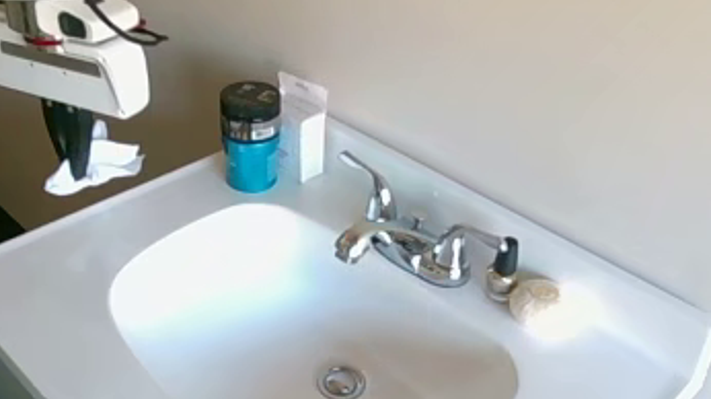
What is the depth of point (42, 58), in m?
0.817
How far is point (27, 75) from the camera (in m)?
0.835
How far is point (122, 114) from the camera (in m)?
0.788
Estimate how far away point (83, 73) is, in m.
0.795
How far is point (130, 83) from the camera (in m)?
0.779
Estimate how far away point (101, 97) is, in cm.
79.3
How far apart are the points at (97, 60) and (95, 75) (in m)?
0.023
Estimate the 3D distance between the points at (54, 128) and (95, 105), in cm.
8.5
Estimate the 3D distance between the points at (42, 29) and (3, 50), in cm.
10.4
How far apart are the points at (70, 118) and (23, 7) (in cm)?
12.7
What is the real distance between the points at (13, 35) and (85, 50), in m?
0.108
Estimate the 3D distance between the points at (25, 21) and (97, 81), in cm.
8.4
